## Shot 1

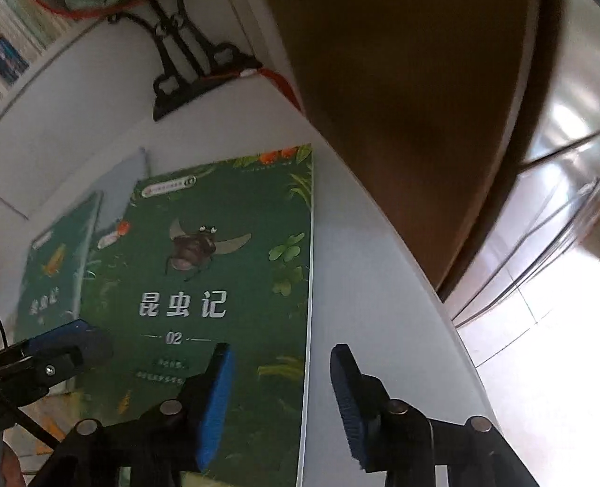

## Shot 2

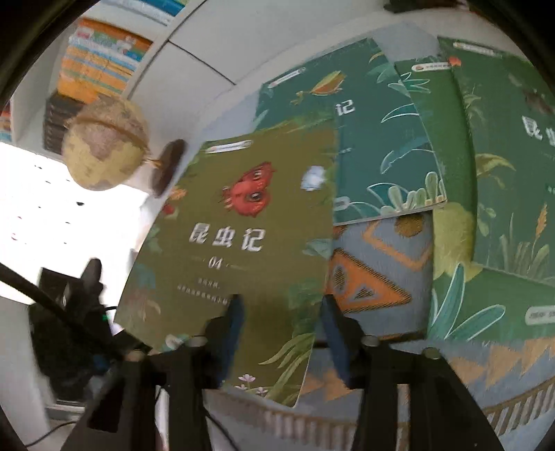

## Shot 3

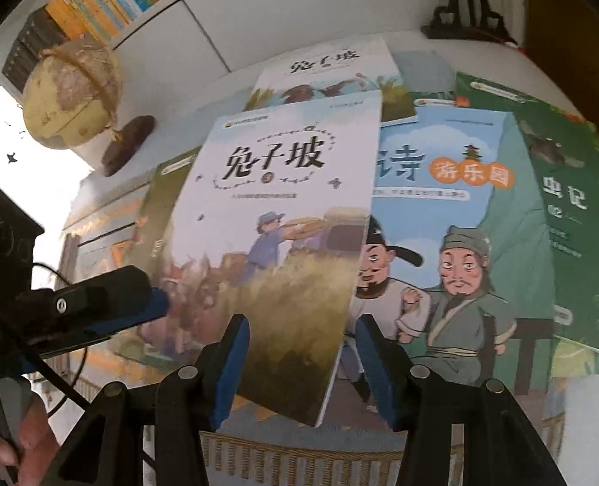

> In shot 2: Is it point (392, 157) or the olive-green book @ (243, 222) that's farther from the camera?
The olive-green book @ (243, 222)
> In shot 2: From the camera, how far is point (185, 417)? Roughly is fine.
0.04 metres
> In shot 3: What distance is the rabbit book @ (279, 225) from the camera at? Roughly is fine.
0.15 metres
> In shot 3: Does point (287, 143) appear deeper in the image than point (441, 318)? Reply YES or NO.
YES
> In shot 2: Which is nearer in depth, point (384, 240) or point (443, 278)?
Point (443, 278)
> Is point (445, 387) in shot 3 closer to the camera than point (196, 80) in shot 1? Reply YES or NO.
YES
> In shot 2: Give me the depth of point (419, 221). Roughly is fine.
0.10 metres
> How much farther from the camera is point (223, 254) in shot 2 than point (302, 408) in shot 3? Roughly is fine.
0.03 metres
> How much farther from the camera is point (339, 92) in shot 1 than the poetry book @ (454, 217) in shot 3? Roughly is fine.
0.13 metres
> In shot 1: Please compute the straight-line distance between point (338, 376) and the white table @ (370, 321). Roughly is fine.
0.05 metres
